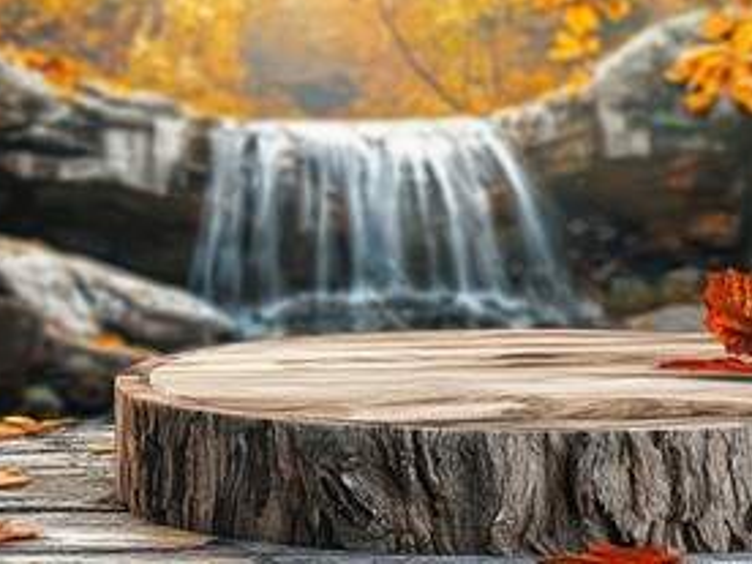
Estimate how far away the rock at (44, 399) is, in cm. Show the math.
Opposite edges: (19, 407), (65, 407)
Actual size ≈ 27.5 cm
Size in pixels = 65 − 19 = 46 px
Focal length ≈ 1440 px
Depth = focal length × actual size / size in pixels = 1440 × 27.5 / 46 = 860.9 cm
